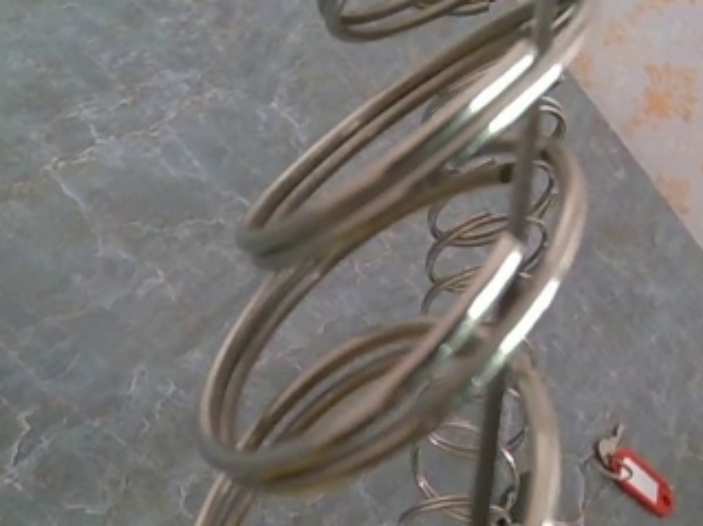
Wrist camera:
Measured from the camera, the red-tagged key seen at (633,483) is 44.6cm away.
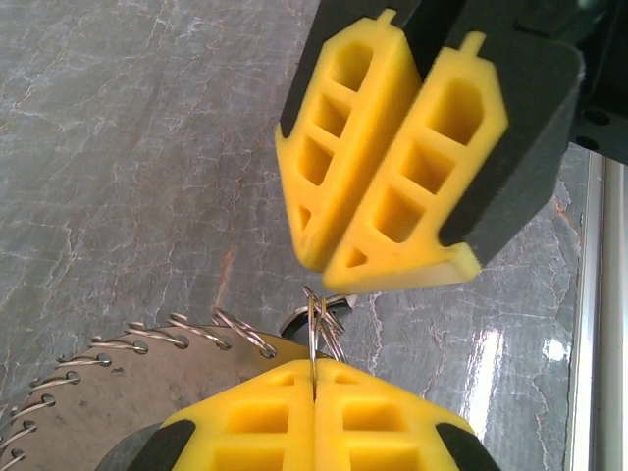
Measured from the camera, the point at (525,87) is 6.7cm away.
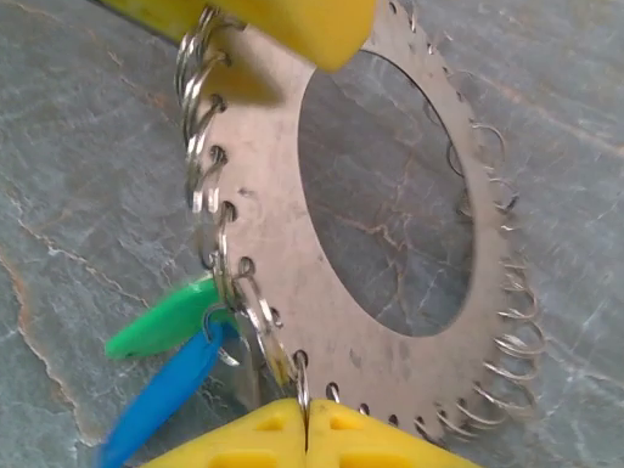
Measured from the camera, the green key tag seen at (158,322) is 12.2cm away.
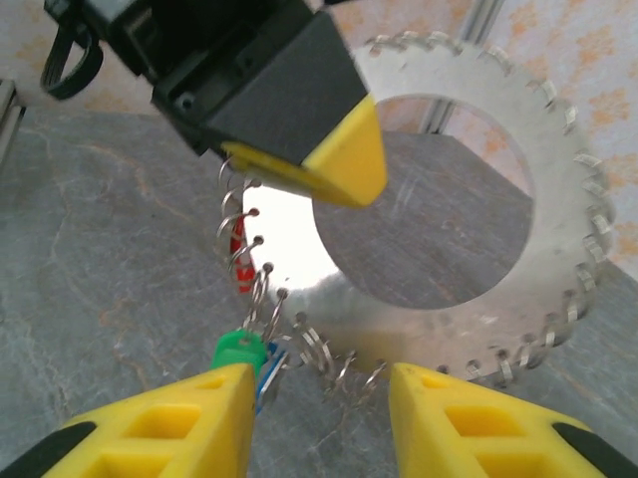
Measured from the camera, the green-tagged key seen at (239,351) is 14.4cm away.
